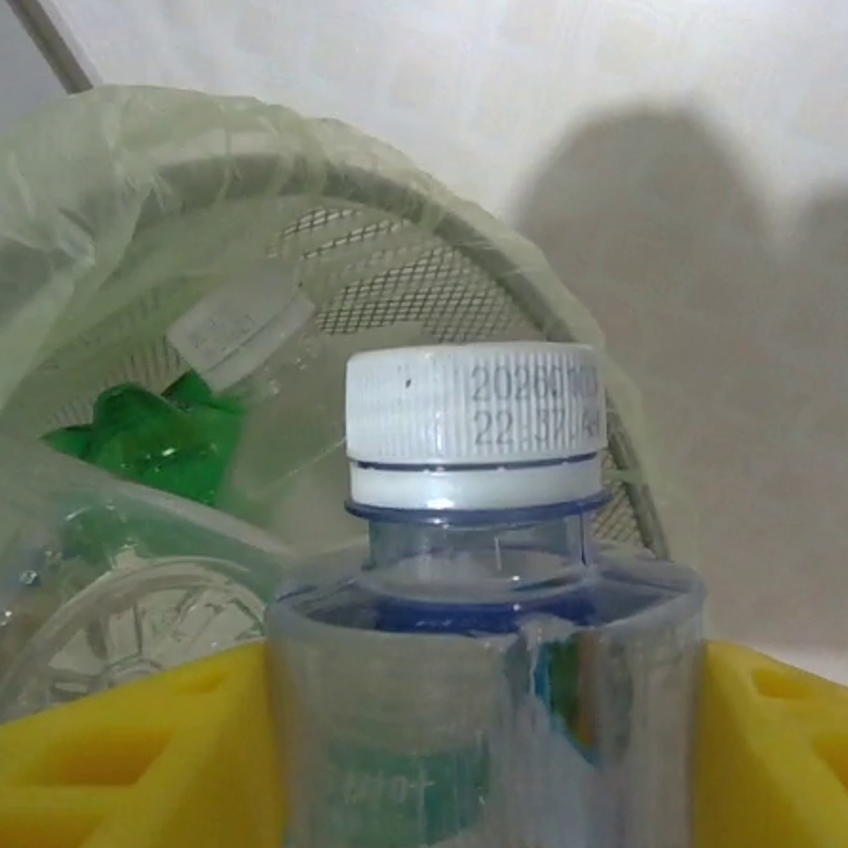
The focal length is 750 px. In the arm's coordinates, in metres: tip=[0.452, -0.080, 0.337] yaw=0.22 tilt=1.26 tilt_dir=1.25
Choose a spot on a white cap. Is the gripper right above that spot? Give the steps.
White cap: at (501, 424)
Where the gripper would land: (482, 683)
Gap right in the picture ≈ -0.027 m (as if seen from straight overhead; perspective puts the point's pixel right of the landing spot)
Gap up in the picture ≈ 0.020 m
Picture right, in the arm's axes = (cos(yaw), sin(yaw)) = (cos(0.22), sin(0.22)) = (0.976, 0.218)
Picture up, in the arm's axes = (-sin(yaw), cos(yaw)) = (-0.218, 0.976)
Move = gap right × picture right + gap up × picture up = -0.027 × (0.976, 0.218) + 0.020 × (-0.218, 0.976) = (-0.031, 0.014) m
Target = tip + move = (0.452, -0.080) + (-0.031, 0.014) = (0.421, -0.066) m
Length of the move = √((-0.031)² + 0.014²) = 0.034 m
Lined up (within 0.02 m)? 0.034 ≥ 0.02, so no
